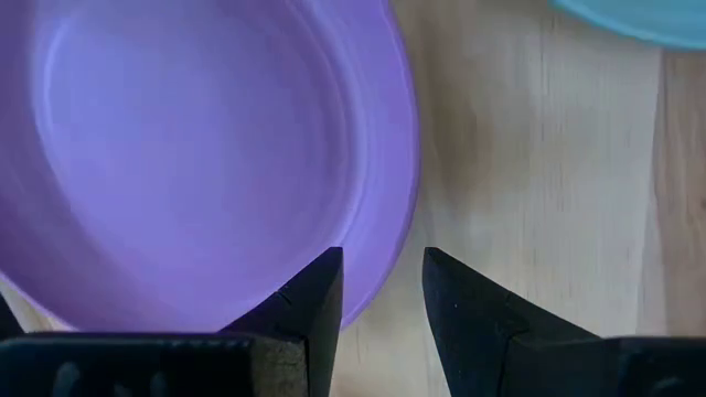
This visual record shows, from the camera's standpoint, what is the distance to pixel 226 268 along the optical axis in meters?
0.16

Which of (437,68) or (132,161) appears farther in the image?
(132,161)

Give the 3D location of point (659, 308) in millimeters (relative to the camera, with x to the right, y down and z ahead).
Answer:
(120, 42, 140)

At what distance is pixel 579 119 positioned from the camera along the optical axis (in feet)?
0.40

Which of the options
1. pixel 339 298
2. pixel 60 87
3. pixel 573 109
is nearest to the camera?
pixel 339 298

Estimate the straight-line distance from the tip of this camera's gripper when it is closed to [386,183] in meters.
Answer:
0.03

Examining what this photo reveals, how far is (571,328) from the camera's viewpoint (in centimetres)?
6.2

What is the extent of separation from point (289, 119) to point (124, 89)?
0.07m

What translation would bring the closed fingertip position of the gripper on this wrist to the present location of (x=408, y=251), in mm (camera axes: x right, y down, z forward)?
(12, 2, 39)

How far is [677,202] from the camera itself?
4.93 inches

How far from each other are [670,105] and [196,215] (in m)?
0.18

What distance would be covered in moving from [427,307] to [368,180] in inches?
2.00

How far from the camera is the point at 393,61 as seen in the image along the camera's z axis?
10.7cm

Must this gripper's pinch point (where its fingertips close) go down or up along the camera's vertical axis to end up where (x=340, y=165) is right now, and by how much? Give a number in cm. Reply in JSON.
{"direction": "up", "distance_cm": 3.3}

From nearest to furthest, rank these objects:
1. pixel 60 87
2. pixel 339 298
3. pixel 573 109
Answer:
pixel 339 298 → pixel 573 109 → pixel 60 87

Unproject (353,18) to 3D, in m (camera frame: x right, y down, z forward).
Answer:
(-0.001, -0.060, 0.116)

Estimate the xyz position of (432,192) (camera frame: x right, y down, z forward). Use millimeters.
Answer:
(30, -4, 138)

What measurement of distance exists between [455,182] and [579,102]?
0.160 feet

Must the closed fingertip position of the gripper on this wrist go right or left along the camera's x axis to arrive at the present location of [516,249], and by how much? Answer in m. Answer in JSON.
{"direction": "right", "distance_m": 0.054}

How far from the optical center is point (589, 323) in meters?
0.15

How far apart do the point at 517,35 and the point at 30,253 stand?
0.729 feet

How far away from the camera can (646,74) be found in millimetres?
114

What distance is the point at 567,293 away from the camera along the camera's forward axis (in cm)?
14.4

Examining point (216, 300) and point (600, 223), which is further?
point (216, 300)

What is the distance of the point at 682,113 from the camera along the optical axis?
4.56 inches

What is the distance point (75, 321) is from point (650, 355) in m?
0.21

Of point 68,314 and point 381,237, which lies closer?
point 381,237
